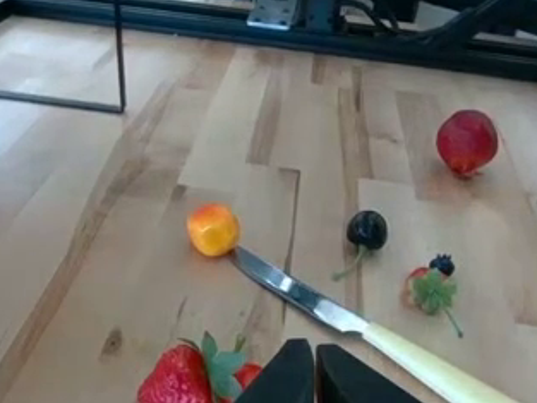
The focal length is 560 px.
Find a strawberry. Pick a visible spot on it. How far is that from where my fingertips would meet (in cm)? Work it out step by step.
Where the fingertips would meet: at (315, 365), depth ~ 11.0 cm
Strawberry: at (174, 393), depth ~ 23.4 cm
Ahead = object depth - fingertip depth = 23.4 - 11.0 = 12.4 cm
Right of the fingertips ~ -4.8 cm
Down from the fingertips ~ 3.4 cm
Straight-line distance = sqrt(ahead**2 + right**2 + down**2) = sqrt(12.4**2 + (-4.8)**2 + 3.4**2) = 13.7 cm
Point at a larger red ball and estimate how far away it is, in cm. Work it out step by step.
Pixel: (467, 141)
Edge pixels: (446, 162), (490, 118)
Apparent size = sqrt((490 - 446)**2 + (162 - 118)**2) = 62 px
Actual size ~ 4.6 cm
Depth = focal length * actual size / apparent size = 560 * 4.6 / 62 = 41.5 cm
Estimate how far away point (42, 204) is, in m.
0.361
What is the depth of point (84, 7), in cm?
65.2
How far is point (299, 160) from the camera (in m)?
0.440
